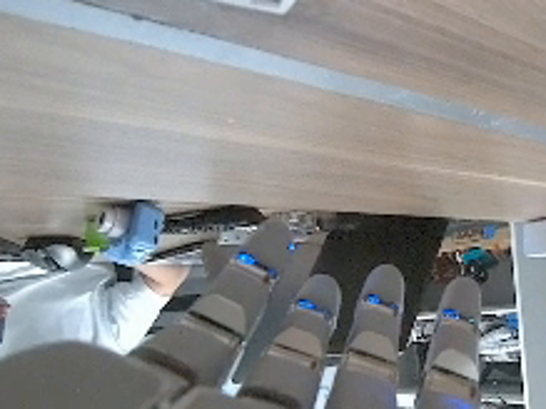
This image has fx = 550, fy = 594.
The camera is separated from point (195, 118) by 0.314 metres.
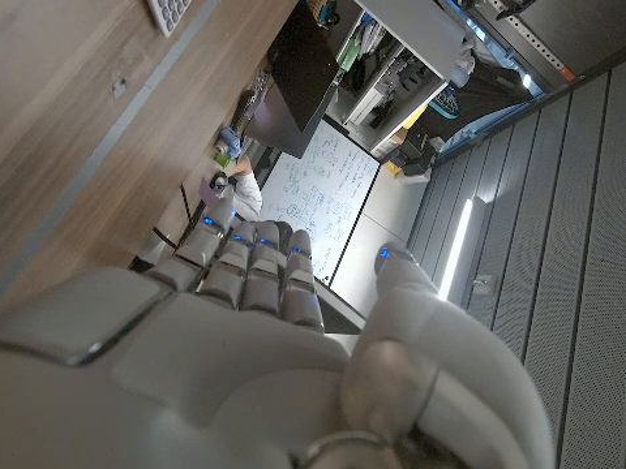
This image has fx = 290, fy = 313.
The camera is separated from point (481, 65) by 1.907 metres.
